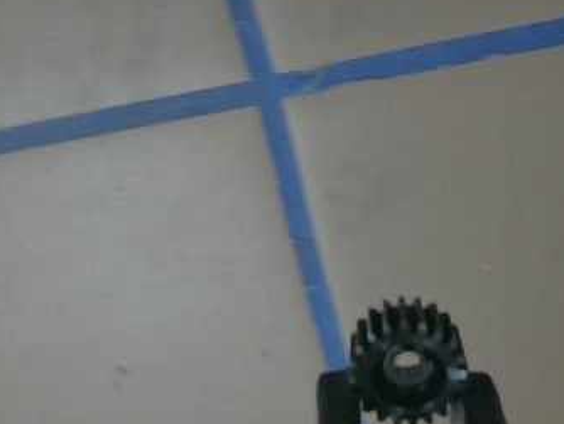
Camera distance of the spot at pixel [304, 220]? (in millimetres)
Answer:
306 millimetres
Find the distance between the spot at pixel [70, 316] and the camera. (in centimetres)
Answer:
33.7 centimetres
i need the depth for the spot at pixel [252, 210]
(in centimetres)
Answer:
30.7 centimetres
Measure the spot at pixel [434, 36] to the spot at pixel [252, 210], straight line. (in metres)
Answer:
0.096 metres
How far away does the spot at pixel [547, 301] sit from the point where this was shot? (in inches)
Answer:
12.0 inches
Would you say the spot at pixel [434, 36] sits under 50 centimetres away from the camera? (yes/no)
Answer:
Yes
